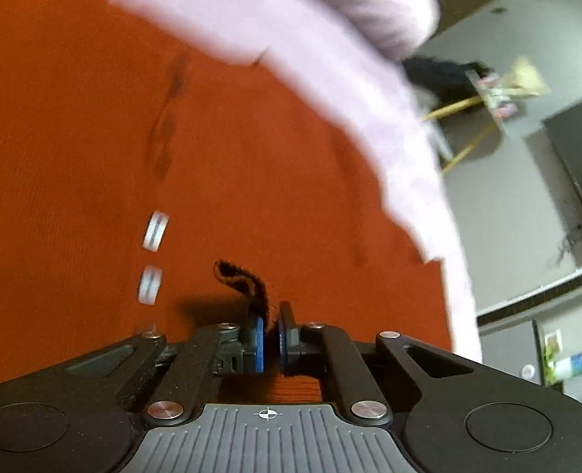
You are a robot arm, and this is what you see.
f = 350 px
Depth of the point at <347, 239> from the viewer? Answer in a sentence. The camera is separated from the point at <347, 239> by 277 mm.
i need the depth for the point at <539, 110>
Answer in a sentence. The point at <539, 110> has a depth from the camera of 1627 mm.
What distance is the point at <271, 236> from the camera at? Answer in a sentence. Looking through the camera, the point at <271, 236> is about 217 mm away.
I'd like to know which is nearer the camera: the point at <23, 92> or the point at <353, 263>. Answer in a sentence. Of the point at <353, 263> and the point at <23, 92>, the one nearer the lens is the point at <23, 92>.
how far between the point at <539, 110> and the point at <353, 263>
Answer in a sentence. Measured point to point, the point at <539, 110> and the point at <353, 263> are 2174 mm apart.
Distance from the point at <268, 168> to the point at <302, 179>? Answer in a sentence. The distance separating the point at <302, 179> and the point at <268, 168> is roughly 33 mm.
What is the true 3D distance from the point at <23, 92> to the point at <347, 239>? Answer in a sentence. The distance of the point at <23, 92> from the point at <347, 239> is about 247 mm.
